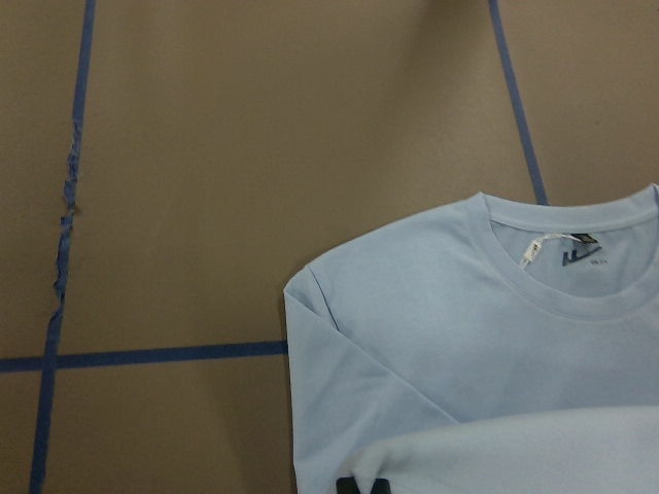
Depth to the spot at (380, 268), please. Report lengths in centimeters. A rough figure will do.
about 38 centimeters
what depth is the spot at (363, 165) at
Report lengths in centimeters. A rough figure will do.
about 42 centimeters
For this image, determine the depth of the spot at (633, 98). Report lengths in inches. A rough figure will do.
about 18 inches
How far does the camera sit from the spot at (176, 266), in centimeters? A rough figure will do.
about 38 centimeters
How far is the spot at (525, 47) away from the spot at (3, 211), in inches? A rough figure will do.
about 19 inches
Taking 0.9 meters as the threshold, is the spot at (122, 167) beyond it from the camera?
no
